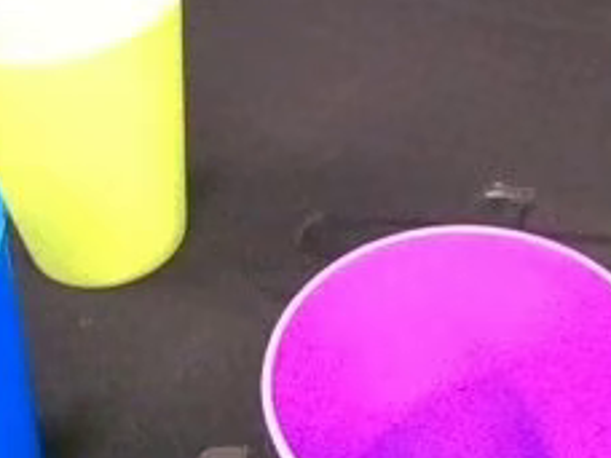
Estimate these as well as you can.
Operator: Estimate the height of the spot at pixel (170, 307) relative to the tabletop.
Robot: approx. 0.0 cm
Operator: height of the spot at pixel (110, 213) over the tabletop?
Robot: approx. 2.9 cm
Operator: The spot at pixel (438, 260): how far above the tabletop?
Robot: approx. 7.5 cm
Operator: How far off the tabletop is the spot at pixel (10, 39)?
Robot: approx. 5.8 cm
